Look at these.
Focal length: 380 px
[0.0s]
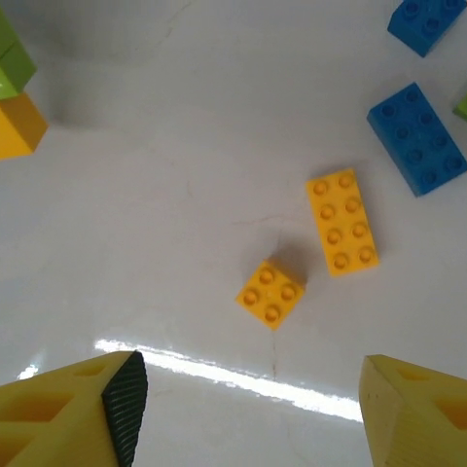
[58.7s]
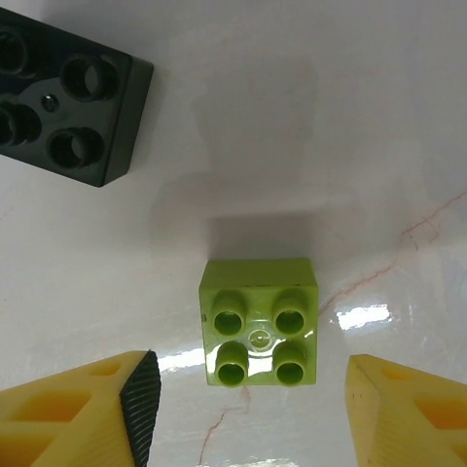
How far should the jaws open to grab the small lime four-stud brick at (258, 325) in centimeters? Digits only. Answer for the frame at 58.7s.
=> 3.1
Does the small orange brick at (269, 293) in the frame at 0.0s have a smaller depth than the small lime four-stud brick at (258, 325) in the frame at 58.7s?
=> No.
